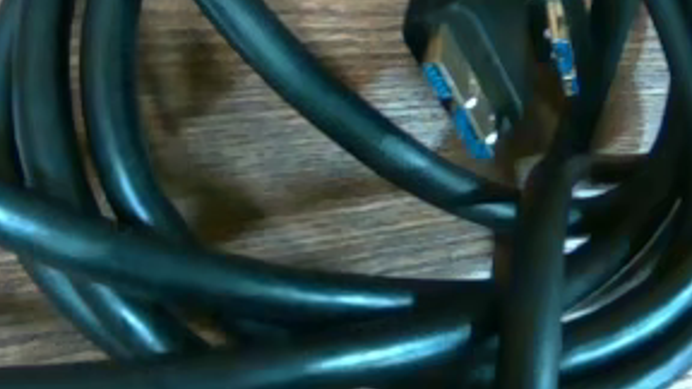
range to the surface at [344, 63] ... 0.11 metres
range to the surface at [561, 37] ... 0.10 metres
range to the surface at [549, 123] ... 0.12 metres
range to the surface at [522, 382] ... 0.07 metres
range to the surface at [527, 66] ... 0.10 metres
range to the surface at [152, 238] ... 0.08 metres
